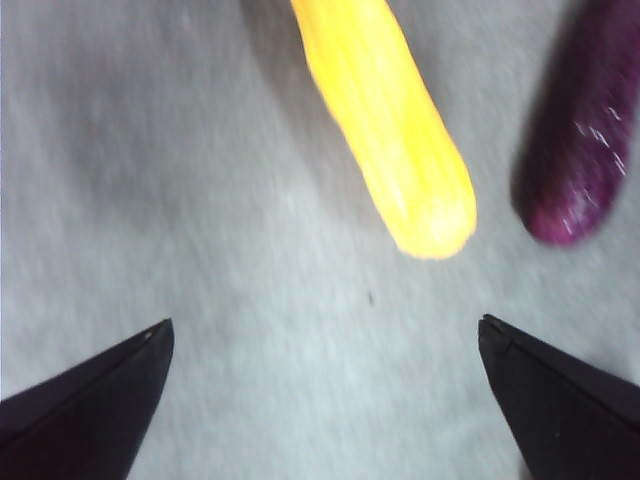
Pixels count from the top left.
the eggplant at <585, 150> vert. offset from the gripper's centerline, wrist cam: up by 37 mm
forward TCP travel left to the eggplant at <585, 150>: 96 mm
lateral gap from the jaws to the eggplant at <585, 150>: right by 119 mm
sideways alignment to the yellow vegetable at <389, 129>: right by 26 mm
Camera frame vertical offset sign from the gripper axis for the yellow vegetable at <389, 129>: up
fingertip plane to the yellow vegetable at <389, 129>: 81 mm
